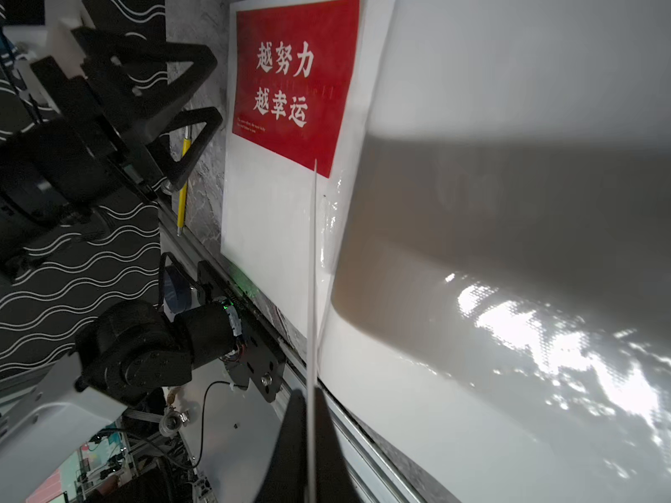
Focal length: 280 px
What is the direct line distance between point x=51, y=245 and point x=245, y=441, in centimetres? Return JSON.

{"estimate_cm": 41.5}

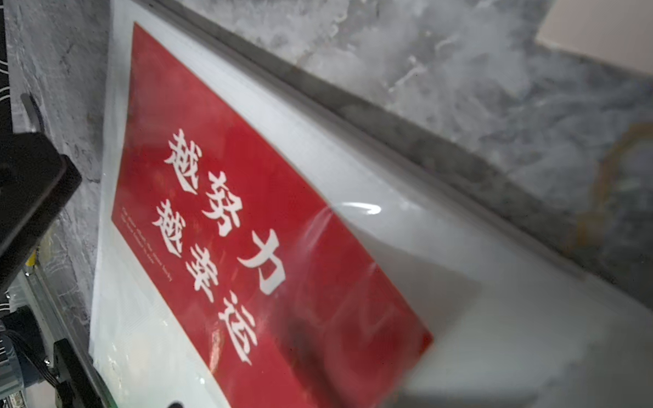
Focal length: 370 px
What is the direct line distance between point x=252, y=317 and point x=495, y=231, in centimetres? Return JSON.

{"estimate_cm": 7.4}

